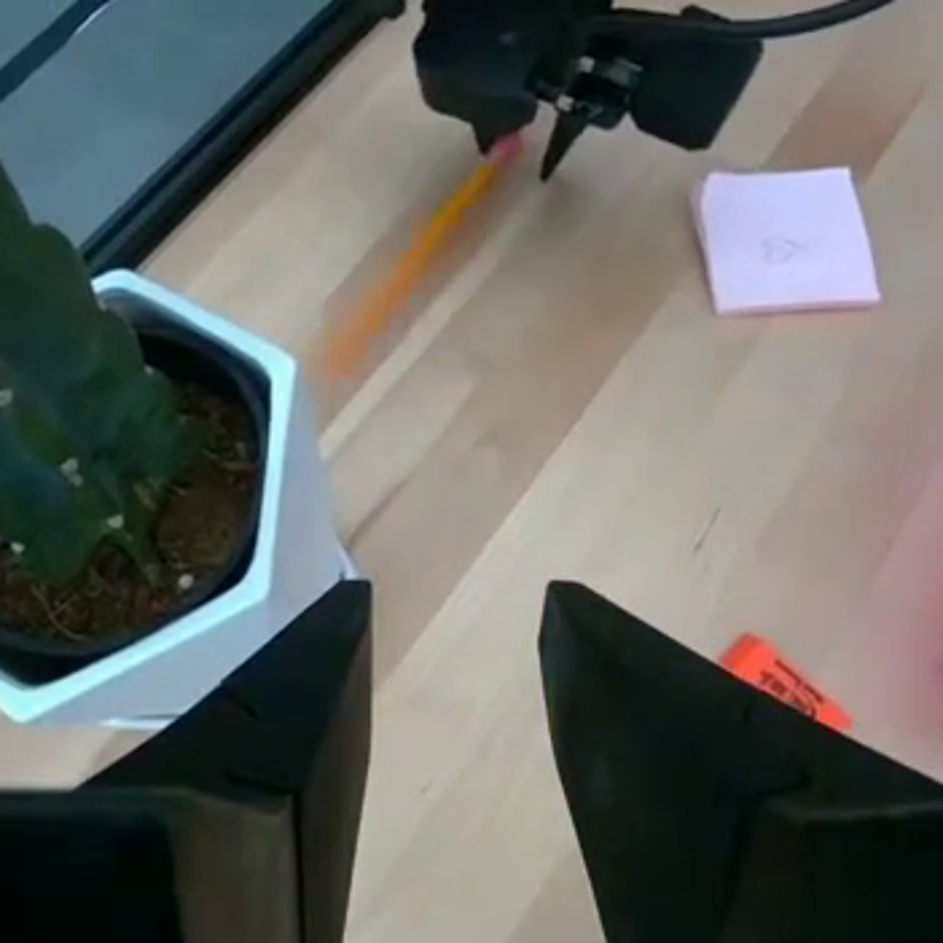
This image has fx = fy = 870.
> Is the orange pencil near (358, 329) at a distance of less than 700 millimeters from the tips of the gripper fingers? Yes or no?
Yes
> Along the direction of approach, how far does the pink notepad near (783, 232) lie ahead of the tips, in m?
0.348
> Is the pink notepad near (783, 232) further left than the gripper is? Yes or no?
No
